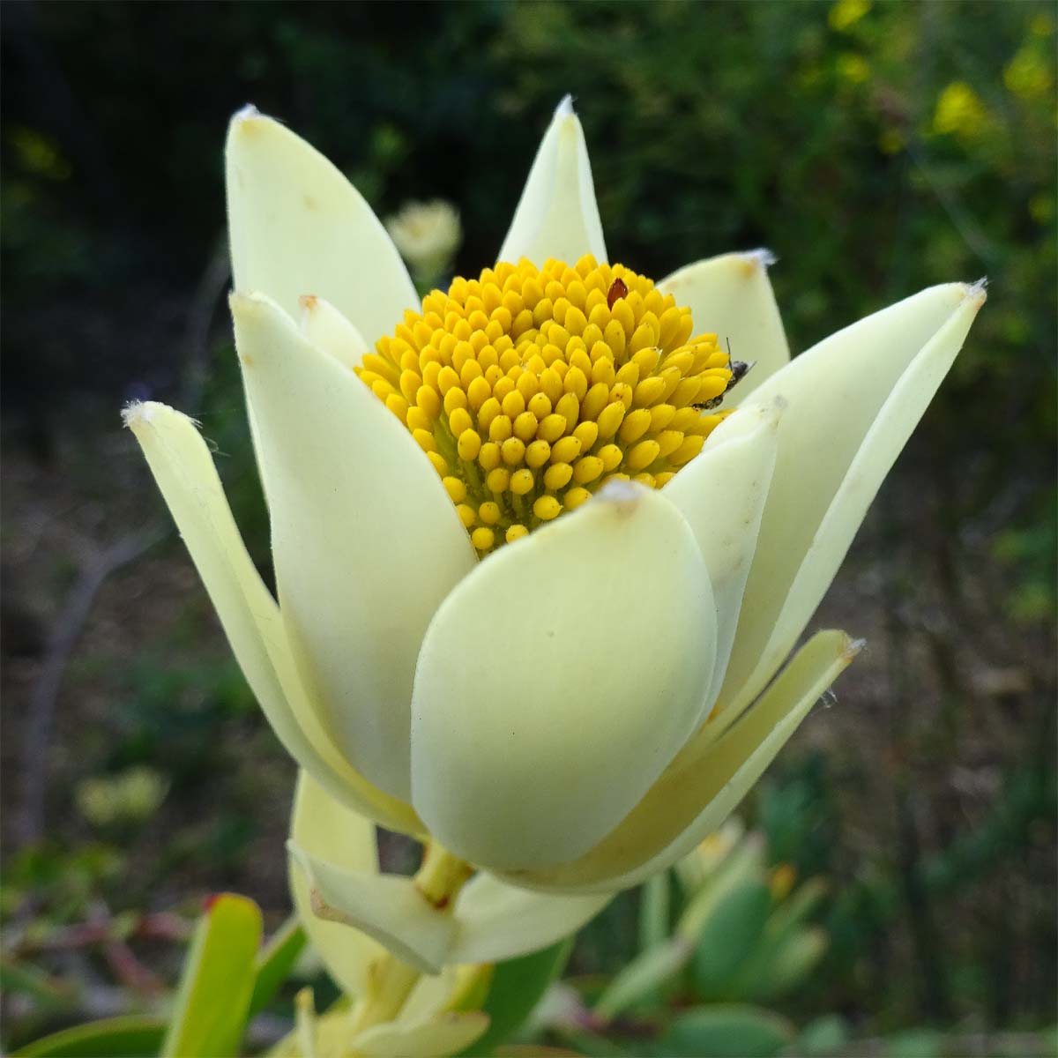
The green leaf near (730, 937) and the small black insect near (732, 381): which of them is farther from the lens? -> The green leaf.
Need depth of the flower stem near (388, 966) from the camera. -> 8.4 cm.
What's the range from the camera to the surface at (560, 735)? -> 6.7 cm.
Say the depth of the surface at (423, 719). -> 6.9 cm.
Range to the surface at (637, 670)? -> 6.6 cm.
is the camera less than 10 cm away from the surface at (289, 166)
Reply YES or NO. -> YES.
